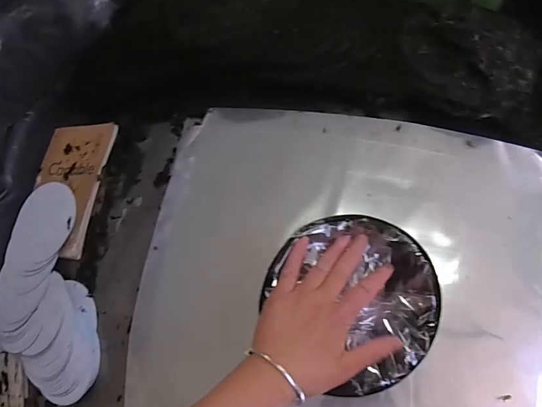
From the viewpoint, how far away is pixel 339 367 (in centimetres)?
32.7

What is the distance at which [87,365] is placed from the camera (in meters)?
0.447

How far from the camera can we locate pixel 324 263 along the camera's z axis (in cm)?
39.0

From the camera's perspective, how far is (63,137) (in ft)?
1.970

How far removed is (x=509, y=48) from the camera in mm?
471

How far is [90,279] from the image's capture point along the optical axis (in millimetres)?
514

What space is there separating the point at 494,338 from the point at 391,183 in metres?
0.227

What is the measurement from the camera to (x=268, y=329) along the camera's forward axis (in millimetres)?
346

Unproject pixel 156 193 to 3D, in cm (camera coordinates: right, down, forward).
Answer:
(-16.0, -1.9, 54.2)

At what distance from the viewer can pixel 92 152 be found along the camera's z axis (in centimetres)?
57.5

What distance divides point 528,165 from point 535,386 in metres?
0.298

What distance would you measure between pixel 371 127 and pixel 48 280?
483 millimetres

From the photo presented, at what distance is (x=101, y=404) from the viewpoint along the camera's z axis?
0.448m

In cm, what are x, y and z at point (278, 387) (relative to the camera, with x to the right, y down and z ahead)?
(0.1, 15.1, 31.1)

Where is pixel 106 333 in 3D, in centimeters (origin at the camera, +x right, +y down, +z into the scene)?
(-22.4, 15.1, 47.8)
